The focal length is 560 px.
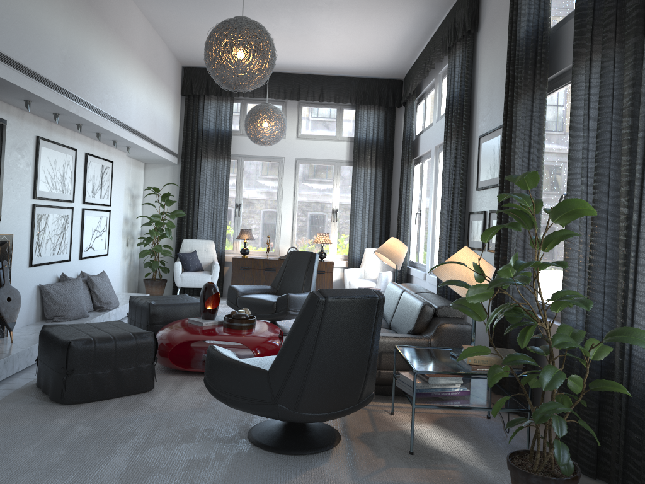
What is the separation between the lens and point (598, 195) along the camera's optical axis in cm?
259

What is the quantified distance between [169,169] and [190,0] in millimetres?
3046

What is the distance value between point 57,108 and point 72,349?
6.58ft

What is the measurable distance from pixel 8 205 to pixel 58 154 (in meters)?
0.90

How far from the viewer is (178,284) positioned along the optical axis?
730 centimetres

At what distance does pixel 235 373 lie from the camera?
2.63 metres

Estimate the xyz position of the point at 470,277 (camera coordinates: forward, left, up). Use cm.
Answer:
(301, -80, -31)

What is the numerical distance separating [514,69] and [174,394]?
3.09 metres

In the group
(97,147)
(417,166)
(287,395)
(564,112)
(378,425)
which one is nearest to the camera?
(287,395)

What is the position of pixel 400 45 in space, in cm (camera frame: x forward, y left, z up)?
(669, -93, 208)

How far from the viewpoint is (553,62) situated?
11.2 feet

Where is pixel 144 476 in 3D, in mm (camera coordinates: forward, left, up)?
(2340, 746, -1078)

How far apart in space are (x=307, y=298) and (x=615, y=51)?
1.80 m

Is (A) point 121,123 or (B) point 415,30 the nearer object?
(A) point 121,123

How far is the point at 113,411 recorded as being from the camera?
10.2ft

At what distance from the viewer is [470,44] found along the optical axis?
16.5ft

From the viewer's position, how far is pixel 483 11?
488cm

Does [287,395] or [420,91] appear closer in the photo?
[287,395]

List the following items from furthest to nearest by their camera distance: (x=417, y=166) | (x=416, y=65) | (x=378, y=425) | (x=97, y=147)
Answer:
(x=417, y=166)
(x=416, y=65)
(x=97, y=147)
(x=378, y=425)

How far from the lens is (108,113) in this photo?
5.16m

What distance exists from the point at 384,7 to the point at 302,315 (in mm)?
4101

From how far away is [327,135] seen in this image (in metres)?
8.25

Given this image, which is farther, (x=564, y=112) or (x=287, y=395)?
(x=564, y=112)
